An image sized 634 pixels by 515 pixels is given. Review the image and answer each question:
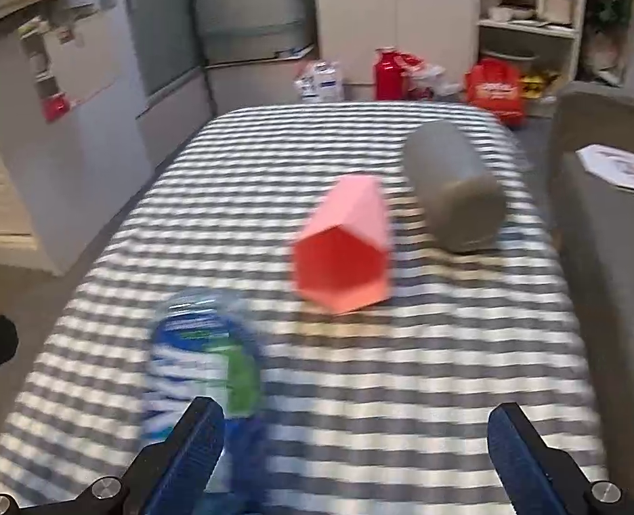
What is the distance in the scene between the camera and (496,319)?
9.88 inches

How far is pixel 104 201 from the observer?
4.496ft

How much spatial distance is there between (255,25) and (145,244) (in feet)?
5.606

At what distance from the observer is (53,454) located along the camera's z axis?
0.697 ft

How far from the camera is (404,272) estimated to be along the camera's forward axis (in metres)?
0.294

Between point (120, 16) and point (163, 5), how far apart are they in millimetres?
326

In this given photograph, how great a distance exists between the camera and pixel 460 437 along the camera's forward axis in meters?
0.196

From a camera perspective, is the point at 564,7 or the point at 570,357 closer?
the point at 570,357

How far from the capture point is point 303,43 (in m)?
1.806

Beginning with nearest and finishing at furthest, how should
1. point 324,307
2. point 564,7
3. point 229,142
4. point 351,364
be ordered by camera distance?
point 351,364, point 324,307, point 229,142, point 564,7

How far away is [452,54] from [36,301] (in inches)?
74.21

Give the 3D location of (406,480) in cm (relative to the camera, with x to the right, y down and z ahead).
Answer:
(4.3, 11.1, 18.4)

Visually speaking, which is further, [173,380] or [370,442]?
[370,442]

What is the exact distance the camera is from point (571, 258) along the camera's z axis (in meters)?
0.731

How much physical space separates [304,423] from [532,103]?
192.4cm

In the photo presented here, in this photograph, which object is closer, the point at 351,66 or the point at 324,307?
the point at 324,307

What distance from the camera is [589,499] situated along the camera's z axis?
0.195 feet

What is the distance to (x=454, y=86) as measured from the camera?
64.67 inches

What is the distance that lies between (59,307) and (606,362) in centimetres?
135.9

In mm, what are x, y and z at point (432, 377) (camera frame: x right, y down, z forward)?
(66, 68, 227)

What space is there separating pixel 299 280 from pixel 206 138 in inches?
13.59

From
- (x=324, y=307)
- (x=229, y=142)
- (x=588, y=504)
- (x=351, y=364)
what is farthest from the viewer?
(x=229, y=142)

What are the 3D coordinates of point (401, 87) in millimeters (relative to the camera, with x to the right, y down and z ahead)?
(308, -658, 1487)
